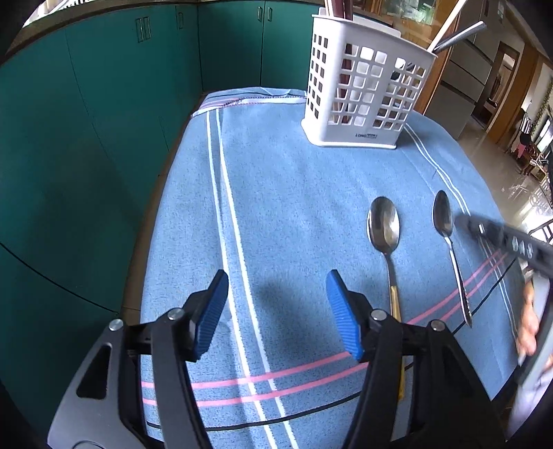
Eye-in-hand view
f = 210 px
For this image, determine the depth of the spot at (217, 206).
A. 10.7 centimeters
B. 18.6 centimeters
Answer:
B
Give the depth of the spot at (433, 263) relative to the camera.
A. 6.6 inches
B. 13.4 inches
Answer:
A
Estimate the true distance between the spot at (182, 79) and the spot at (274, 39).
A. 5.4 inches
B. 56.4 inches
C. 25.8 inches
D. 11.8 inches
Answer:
C
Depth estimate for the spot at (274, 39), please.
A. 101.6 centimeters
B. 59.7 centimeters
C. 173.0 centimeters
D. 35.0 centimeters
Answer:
A
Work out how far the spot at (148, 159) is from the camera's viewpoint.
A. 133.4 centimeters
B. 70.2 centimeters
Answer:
B
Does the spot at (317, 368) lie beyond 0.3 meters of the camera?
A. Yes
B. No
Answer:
B
